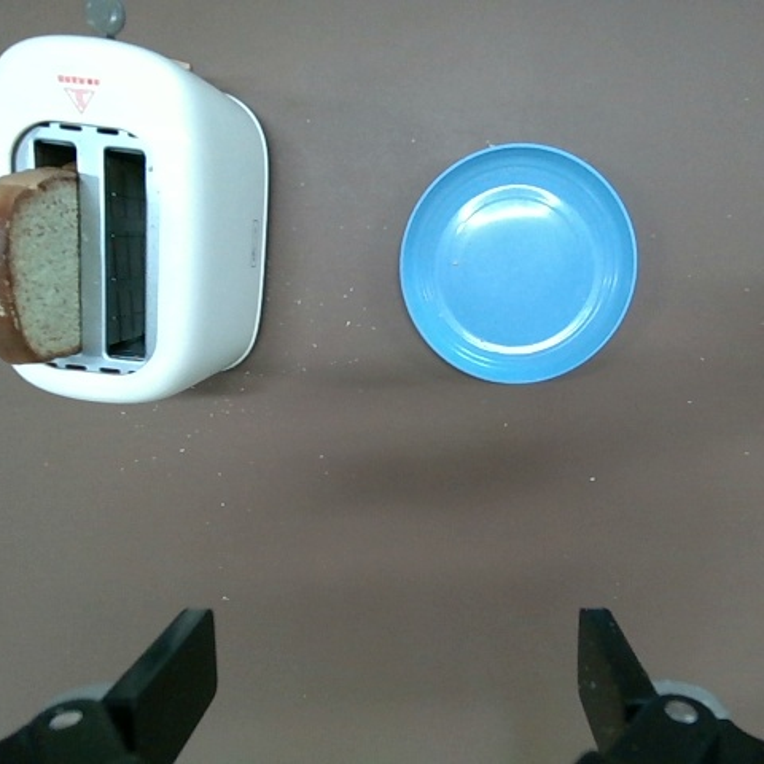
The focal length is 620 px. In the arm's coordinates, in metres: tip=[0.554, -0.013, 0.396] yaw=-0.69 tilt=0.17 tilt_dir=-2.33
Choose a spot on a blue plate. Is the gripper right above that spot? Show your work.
Blue plate: pixel (519, 253)
Going straight down, the gripper lands at: (431, 350)
Offset right in the image ≈ 0.077 m
Offset up in the image ≈ 0.079 m
Image right, in the arm's axes = (cos(yaw), sin(yaw)) = (cos(-0.69), sin(-0.69)) = (0.771, -0.637)
Image up, in the arm's axes = (-sin(yaw), cos(yaw)) = (0.637, 0.771)
Move = offset right × image right + offset up × image up = 0.077 × (0.771, -0.637) + 0.079 × (0.637, 0.771) = (0.110, 0.012) m
Goal = tip + move = (0.554, -0.013) + (0.110, 0.012) = (0.664, -0.001) m
Length of the move = √(0.110² + 0.012²) = 0.111 m
Lined up (within 0.02 m)? 0.111 ≥ 0.02, so no
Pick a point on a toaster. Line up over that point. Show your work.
Toaster: pixel (166, 150)
Going straight down, the gripper lands at: (431, 350)
Offset right in the image ≈ -0.152 m
Offset up in the image ≈ 0.150 m
Image right, in the arm's axes = (cos(yaw), sin(yaw)) = (cos(-0.69), sin(-0.69)) = (0.771, -0.637)
Image up, in the arm's axes = (-sin(yaw), cos(yaw)) = (0.637, 0.771)
Move = offset right × image right + offset up × image up = -0.152 × (0.771, -0.637) + 0.150 × (0.637, 0.771) = (-0.022, 0.212) m
Goal = tip + move = (0.554, -0.013) + (-0.022, 0.212) = (0.532, 0.199) m
Length of the move = √((-0.022)² + 0.212²) = 0.213 m
Already lined up (within 0.02 m)? 0.213 ≥ 0.02, so no
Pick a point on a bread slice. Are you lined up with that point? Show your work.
Bread slice: pixel (24, 215)
Going straight down, the gripper lands at: (431, 350)
Offset right in the image ≈ -0.209 m
Offset up in the image ≈ 0.112 m
Image right, in the arm's axes = (cos(yaw), sin(yaw)) = (cos(-0.69), sin(-0.69)) = (0.771, -0.637)
Image up, in the arm's axes = (-sin(yaw), cos(yaw)) = (0.637, 0.771)
Move = offset right × image right + offset up × image up = -0.209 × (0.771, -0.637) + 0.112 × (0.637, 0.771) = (-0.090, 0.219) m
Goal = tip + move = (0.554, -0.013) + (-0.090, 0.219) = (0.464, 0.206) m
Length of the move = √((-0.090)² + 0.219²) = 0.237 m
Lined up (within 0.02 m)? 0.237 ≥ 0.02, so no
